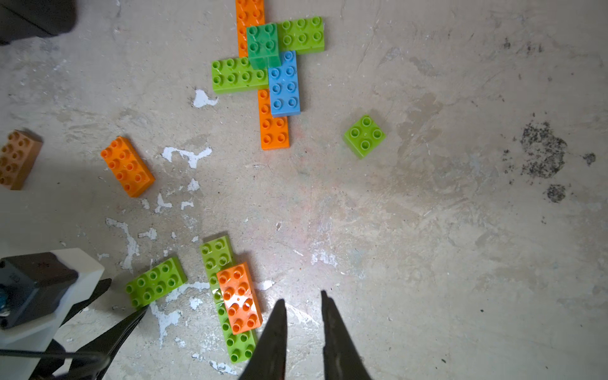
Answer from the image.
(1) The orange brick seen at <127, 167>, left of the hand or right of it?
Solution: left
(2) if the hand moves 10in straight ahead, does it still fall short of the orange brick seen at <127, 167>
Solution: No
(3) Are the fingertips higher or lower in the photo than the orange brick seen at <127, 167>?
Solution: Lower
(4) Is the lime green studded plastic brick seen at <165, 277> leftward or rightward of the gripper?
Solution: left
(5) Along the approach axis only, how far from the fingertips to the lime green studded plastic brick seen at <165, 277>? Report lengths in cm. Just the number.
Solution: 11.3
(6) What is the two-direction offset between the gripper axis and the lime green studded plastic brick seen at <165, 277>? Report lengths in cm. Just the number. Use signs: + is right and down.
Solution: [-15.8, 10.6]
